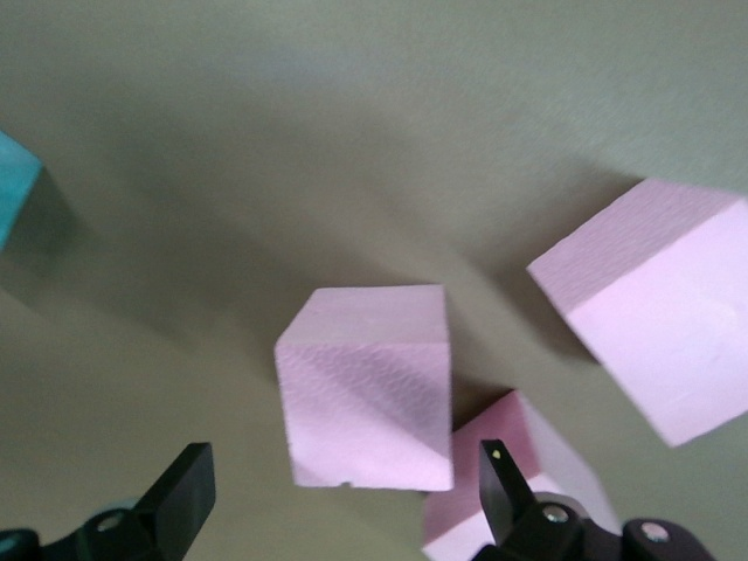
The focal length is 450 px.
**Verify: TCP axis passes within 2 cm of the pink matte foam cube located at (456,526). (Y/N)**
N

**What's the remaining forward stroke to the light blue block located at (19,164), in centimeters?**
5.7 cm along the approach axis.

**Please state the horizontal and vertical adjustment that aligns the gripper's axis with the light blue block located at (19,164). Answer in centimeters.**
Go 15.3 cm left and 10.9 cm up.

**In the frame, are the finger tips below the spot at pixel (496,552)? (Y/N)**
N.

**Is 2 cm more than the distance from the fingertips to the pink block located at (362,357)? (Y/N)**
N

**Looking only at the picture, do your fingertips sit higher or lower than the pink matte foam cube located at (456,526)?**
The fingertips are higher in the picture.

